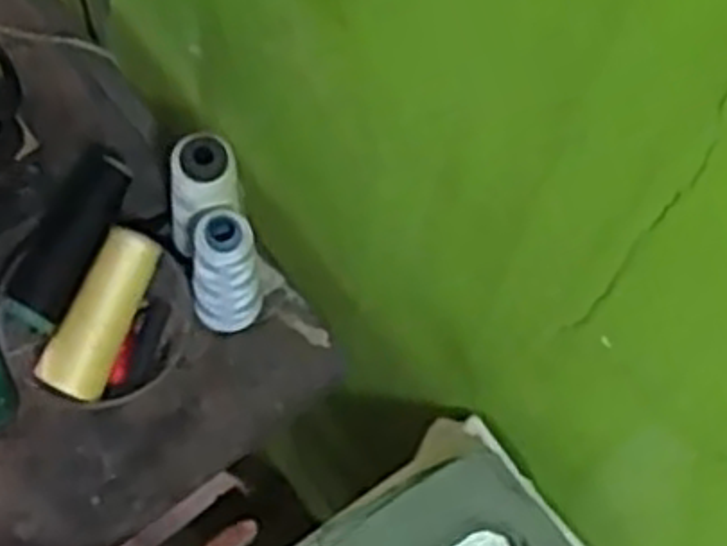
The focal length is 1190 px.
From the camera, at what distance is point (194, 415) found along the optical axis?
2.579ft

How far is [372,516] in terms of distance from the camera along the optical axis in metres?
0.71

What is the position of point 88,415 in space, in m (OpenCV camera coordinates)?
(-0.184, 0.096, 0.783)

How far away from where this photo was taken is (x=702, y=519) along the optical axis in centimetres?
63.6

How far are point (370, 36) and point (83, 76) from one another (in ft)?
0.96

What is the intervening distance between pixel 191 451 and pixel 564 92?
38.2 centimetres

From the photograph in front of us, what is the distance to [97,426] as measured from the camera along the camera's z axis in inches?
30.71

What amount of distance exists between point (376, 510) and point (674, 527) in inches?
6.84

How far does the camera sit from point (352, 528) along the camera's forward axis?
0.71m

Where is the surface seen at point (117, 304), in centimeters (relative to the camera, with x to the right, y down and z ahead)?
(-15.5, 2.0, 74.3)

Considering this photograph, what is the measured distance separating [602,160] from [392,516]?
0.29 meters

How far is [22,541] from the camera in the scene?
75.2cm

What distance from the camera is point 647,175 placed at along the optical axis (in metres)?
0.50

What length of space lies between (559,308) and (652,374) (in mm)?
67

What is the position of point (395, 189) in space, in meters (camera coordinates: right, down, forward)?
(0.020, -0.051, 0.749)

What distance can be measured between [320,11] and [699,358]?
11.14 inches

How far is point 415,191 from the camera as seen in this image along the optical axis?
28.28 inches

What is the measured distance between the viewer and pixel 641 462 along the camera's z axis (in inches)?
25.99
